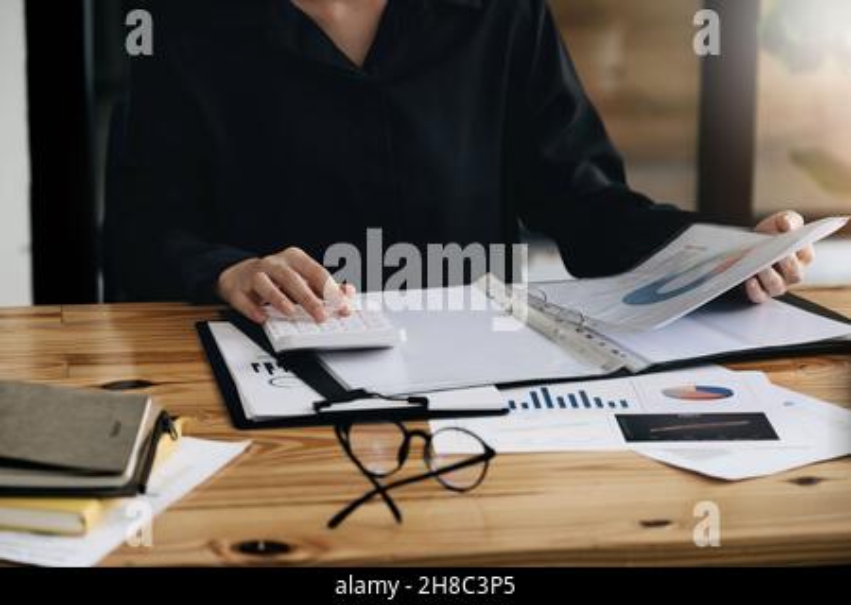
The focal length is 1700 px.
Prompt: The white calculator length in m?
Response: 0.13 m

Prompt: Which would be longer on a tape measure, the document with chart at x=640, y=416 or the clipboard clip?
Response: The document with chart

Prompt: For this image, determine the depth of the document with chart at x=640, y=416. [m]
Response: 1.50 m

